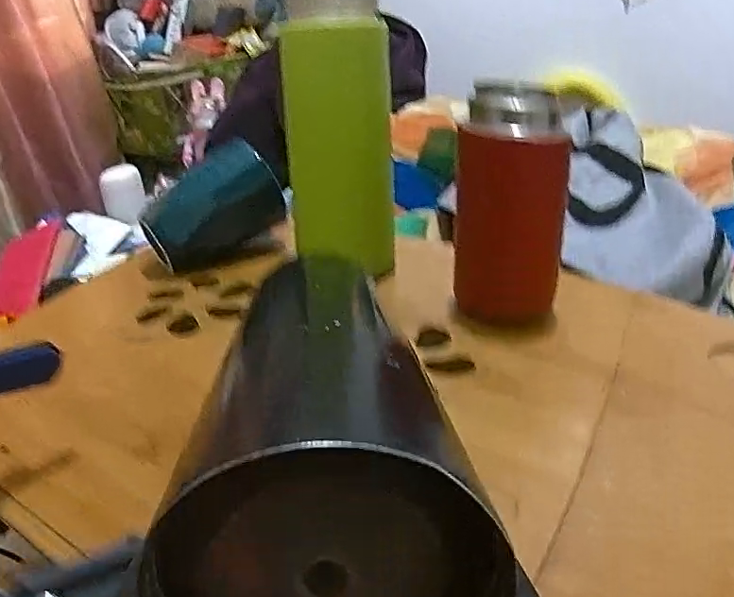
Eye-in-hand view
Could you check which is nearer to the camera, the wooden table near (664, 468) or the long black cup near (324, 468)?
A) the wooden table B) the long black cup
B
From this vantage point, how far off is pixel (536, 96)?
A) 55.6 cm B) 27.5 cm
B
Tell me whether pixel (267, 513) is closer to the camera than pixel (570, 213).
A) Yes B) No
A
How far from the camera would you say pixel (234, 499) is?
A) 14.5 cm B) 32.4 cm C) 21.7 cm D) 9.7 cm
D
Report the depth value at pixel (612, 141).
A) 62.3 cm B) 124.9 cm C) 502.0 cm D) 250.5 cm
A
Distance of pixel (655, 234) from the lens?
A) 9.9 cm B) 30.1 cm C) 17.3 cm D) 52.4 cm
D
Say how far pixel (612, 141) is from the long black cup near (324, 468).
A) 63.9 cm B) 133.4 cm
A
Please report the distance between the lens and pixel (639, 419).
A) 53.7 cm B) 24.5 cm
B
